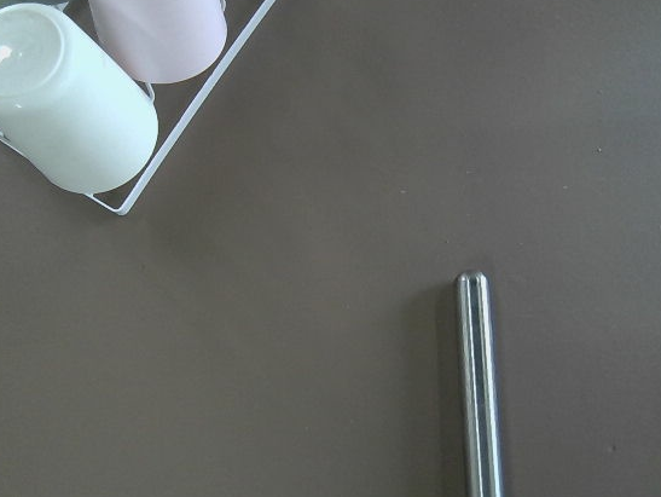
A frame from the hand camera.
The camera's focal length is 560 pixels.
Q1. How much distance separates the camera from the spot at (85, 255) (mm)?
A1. 396 millimetres.

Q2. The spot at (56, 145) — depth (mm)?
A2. 273 millimetres.

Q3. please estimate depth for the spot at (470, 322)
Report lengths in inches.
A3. 15.5 inches.

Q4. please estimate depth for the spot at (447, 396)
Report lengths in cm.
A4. 40.4 centimetres.

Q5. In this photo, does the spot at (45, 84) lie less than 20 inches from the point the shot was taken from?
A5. Yes.

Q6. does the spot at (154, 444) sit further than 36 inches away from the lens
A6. No.

